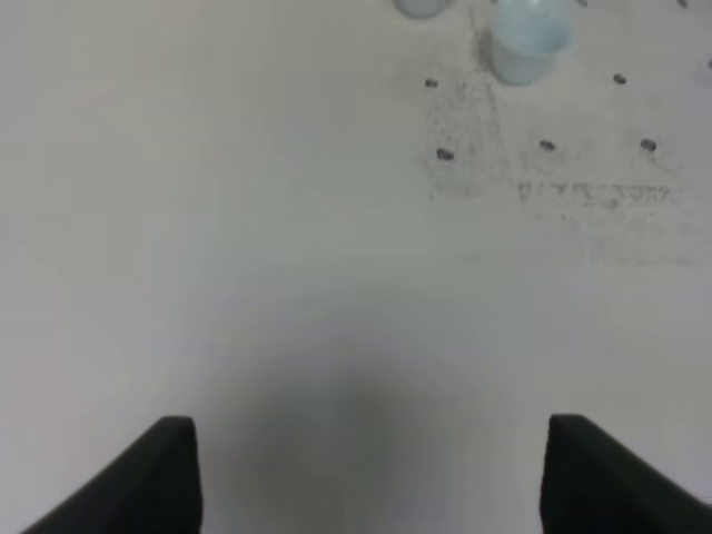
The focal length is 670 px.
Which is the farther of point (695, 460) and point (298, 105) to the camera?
point (298, 105)

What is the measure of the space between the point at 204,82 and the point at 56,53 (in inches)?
3.89

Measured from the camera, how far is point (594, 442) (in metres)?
0.107

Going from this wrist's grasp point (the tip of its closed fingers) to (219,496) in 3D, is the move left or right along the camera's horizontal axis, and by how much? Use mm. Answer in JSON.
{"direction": "left", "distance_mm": 69}

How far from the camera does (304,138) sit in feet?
1.418

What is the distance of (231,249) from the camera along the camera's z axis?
383 millimetres

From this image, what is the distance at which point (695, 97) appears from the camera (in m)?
0.488

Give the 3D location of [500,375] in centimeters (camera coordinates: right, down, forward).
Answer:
(7.3, 5.5, 35.6)

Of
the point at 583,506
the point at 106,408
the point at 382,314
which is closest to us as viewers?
the point at 583,506

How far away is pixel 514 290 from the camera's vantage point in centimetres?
38.6

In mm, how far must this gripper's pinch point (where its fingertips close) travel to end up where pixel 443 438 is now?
220

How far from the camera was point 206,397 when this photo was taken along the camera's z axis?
33.5 centimetres

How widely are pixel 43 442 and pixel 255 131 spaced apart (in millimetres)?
219

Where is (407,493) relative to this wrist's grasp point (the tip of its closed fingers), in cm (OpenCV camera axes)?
(1.8, 7.4, 19.5)

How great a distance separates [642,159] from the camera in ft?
1.482

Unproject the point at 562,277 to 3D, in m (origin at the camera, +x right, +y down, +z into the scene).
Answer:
(0.117, 0.004, 0.395)

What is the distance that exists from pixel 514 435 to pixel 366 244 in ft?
0.441

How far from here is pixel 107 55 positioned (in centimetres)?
45.2

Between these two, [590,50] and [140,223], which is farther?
[590,50]

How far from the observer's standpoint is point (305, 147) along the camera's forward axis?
1.406 feet

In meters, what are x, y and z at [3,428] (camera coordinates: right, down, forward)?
(-0.167, 0.073, 0.317)

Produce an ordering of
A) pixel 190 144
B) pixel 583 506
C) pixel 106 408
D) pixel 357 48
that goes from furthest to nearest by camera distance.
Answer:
1. pixel 357 48
2. pixel 190 144
3. pixel 106 408
4. pixel 583 506

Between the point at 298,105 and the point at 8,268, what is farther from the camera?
the point at 298,105

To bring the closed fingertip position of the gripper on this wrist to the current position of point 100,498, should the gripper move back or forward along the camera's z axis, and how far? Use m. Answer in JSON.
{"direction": "back", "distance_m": 0.034}

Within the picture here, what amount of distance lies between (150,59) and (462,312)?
268 mm

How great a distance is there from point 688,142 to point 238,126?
0.302 m

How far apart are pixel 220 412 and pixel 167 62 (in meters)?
0.249
